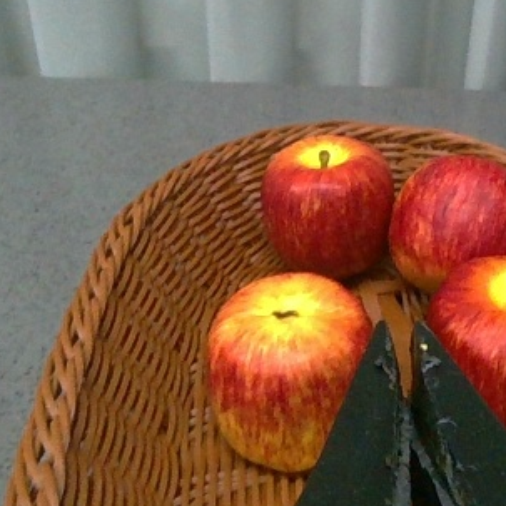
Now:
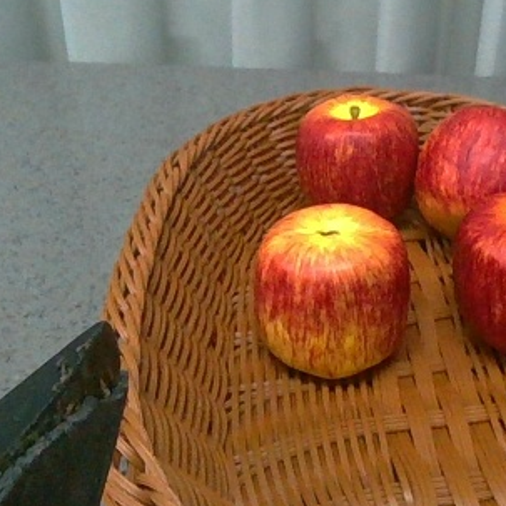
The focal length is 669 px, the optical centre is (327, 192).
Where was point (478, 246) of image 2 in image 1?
[451, 327]
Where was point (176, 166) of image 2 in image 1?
[128, 222]
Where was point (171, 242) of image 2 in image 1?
[117, 317]
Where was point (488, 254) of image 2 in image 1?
[461, 338]
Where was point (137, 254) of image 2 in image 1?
[75, 340]
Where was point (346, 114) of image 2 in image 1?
[315, 160]
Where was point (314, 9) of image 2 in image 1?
[295, 18]
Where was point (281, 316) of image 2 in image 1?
[232, 410]
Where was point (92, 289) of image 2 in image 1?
[43, 352]
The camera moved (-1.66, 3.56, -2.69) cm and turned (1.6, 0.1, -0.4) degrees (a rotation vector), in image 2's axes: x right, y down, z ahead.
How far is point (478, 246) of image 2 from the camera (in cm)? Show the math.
In image 1: (451, 327)
Lens distortion: small
Without the rotation = (451, 327) rotated by (-1.6, -0.1, 0.4) degrees = (450, 347)
Shift in y = 347 − 246 = 101 px
Pixels from centre = 347 − 192 = 155 px
Depth = (focal length × move down − pixels from centre × move ahead) ÷ shift = (669 × 3.56 − 155 × (-2.69)) ÷ 101 = (2381.64 − (-416.95)) ÷ 101 = 2798.59 ÷ 101 = 27.7 cm
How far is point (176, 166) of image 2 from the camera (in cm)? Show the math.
In image 1: (128, 222)
Lens distortion: small
Without the rotation = (128, 222) rotated by (-1.6, -0.1, 0.4) degrees = (126, 239)
Shift in y = 239 − 166 = 73 px
Pixels from centre = 239 − 192 = 47 px
Depth = (focal length × move down − pixels from centre × move ahead) ÷ shift = (669 × 3.56 − 47 × (-2.69)) ÷ 73 = (2381.64 − (-126.43)) ÷ 73 = 2508.07 ÷ 73 = 34.4 cm
